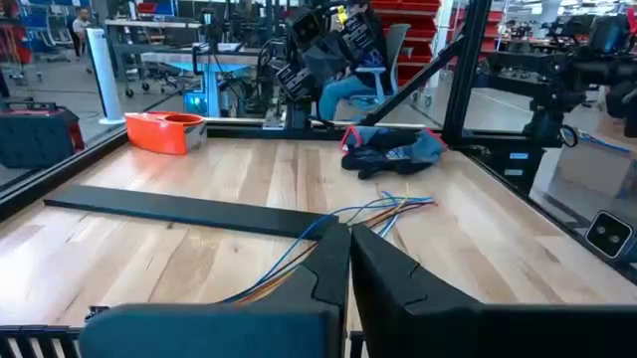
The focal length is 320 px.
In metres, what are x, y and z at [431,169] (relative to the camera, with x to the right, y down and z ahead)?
(0.213, -0.024, 0.620)

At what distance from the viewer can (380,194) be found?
51.7cm

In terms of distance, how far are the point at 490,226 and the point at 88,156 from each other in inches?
26.40

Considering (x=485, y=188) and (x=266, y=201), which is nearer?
(x=266, y=201)

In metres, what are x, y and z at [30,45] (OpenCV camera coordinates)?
(-3.510, -1.656, 3.858)

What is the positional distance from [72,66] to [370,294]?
602.8cm

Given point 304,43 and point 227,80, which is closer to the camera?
point 304,43

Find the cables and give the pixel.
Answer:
[389, 203]

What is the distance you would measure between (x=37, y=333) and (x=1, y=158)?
3.199 m

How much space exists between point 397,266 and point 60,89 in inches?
201.50

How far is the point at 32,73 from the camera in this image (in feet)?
13.108

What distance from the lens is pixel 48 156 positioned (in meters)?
2.520

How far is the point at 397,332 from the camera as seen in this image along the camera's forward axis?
0.062 meters

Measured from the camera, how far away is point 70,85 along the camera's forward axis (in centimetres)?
412.1

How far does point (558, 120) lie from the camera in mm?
772

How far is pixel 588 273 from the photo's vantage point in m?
0.356

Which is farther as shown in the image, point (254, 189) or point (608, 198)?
point (608, 198)

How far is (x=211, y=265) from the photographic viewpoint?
0.348m
